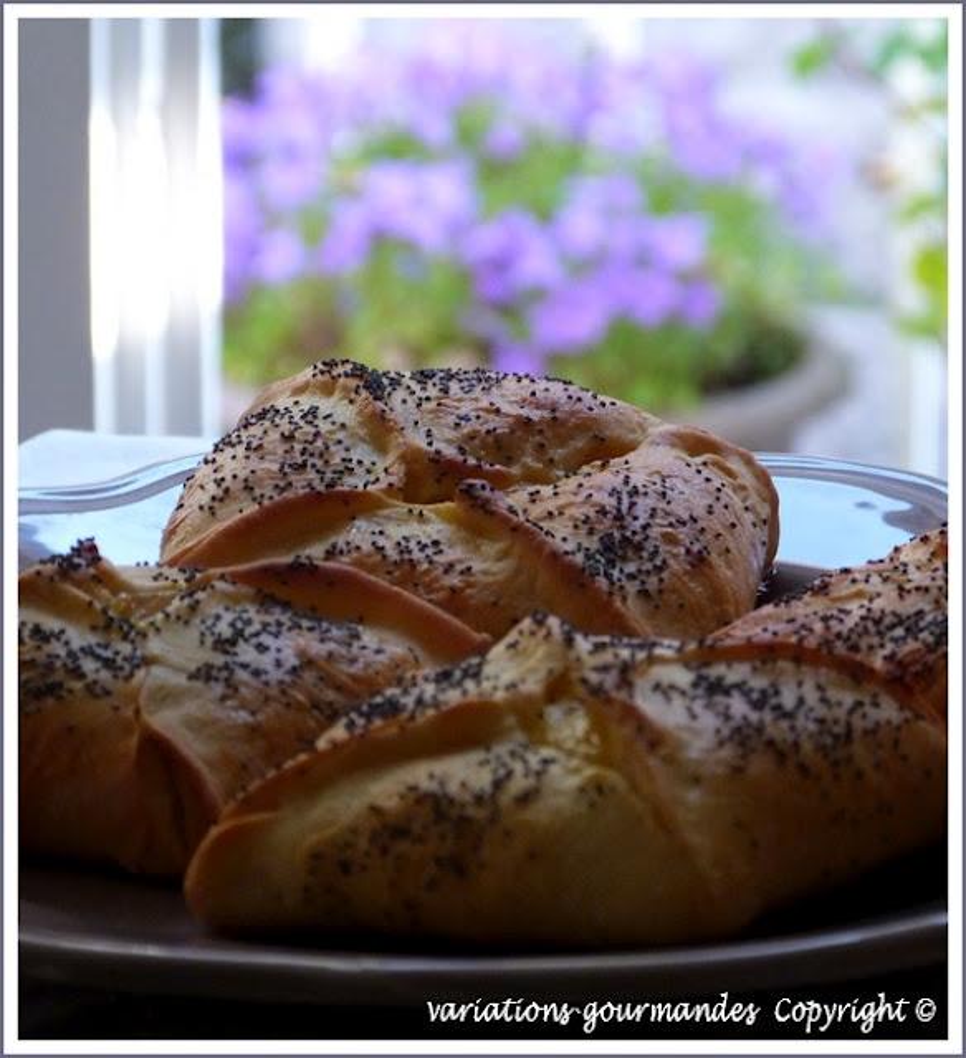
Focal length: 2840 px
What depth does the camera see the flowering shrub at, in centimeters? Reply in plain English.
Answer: From the viewpoint of this photo, the flowering shrub is 187.6 cm away.
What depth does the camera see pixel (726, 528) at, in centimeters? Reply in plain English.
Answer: From the viewpoint of this photo, pixel (726, 528) is 115.2 cm away.
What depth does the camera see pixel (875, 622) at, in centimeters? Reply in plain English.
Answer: From the viewpoint of this photo, pixel (875, 622) is 105.9 cm away.
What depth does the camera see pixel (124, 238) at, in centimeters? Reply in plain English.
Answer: From the viewpoint of this photo, pixel (124, 238) is 168.4 cm away.
